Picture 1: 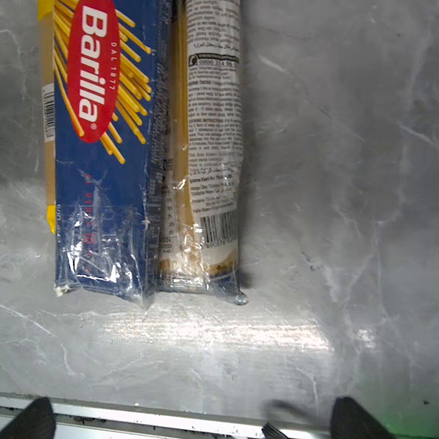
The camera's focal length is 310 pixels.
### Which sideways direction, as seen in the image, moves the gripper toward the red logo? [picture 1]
Left

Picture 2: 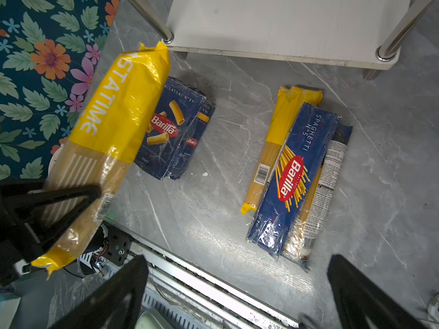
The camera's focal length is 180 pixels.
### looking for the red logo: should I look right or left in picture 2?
Right

